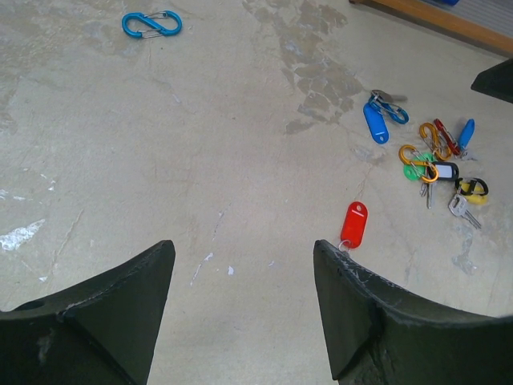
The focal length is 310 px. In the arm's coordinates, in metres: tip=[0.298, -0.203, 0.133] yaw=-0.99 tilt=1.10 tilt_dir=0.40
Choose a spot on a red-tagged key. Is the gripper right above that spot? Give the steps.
Red-tagged key: pixel (354, 222)
Where the gripper would land: (201, 258)
Offset right in the image: about 0.148 m
Offset up in the image: about 0.036 m
Image right, in the arm's axes = (cos(yaw), sin(yaw)) = (cos(-0.99), sin(-0.99)) = (0.549, -0.836)
Image up, in the arm's axes = (-sin(yaw), cos(yaw)) = (0.836, 0.549)
Move = offset right * image right + offset up * image up = 0.148 * (0.549, -0.836) + 0.036 * (0.836, 0.549) = (0.111, -0.104) m
New position = tip + move = (0.298, -0.203) + (0.111, -0.104) = (0.409, -0.307) m
Distance to move = sqrt(0.111^2 + (-0.104)^2) = 0.152 m
Lined up (within 0.02 m)? 0.152 >= 0.02, so no
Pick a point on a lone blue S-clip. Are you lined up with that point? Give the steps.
Lone blue S-clip: pixel (151, 22)
Where the gripper would land: (201, 258)
Offset right in the image: about -0.055 m
Offset up in the image: about 0.204 m
Image right, in the arm's axes = (cos(yaw), sin(yaw)) = (cos(-0.99), sin(-0.99)) = (0.549, -0.836)
Image up, in the arm's axes = (-sin(yaw), cos(yaw)) = (0.836, 0.549)
Move = offset right * image right + offset up * image up = -0.055 * (0.549, -0.836) + 0.204 * (0.836, 0.549) = (0.140, 0.158) m
New position = tip + move = (0.298, -0.203) + (0.140, 0.158) = (0.438, -0.045) m
Distance to move = sqrt(0.140^2 + 0.158^2) = 0.211 m
Lined up (within 0.02 m)? 0.211 >= 0.02, so no
